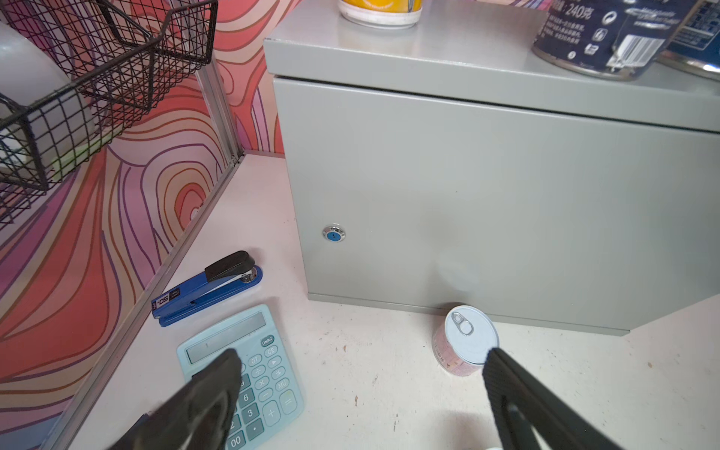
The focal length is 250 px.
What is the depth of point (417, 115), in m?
0.18
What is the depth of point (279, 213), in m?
0.53
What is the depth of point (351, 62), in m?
0.16
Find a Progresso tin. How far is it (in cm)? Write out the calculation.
Location: (466, 336)
Edges: (444, 368), (484, 314)
Apparent size = sqrt((484 - 444)^2 + (368 - 314)^2) = 67 px
Real size: about 9.2 cm
Depth = focal length * real size / apparent size = 250 * 9.2 / 67 = 34.3 cm
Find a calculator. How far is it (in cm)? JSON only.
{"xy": [268, 407], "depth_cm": 31.2}
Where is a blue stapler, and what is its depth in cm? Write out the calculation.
Location: (233, 274)
Edges: (198, 273), (212, 304)
Apparent size = sqrt((212 - 198)^2 + (304 - 273)^2) = 34 px
Real size: about 5.4 cm
Depth = focal length * real size / apparent size = 250 * 5.4 / 34 = 39.7 cm
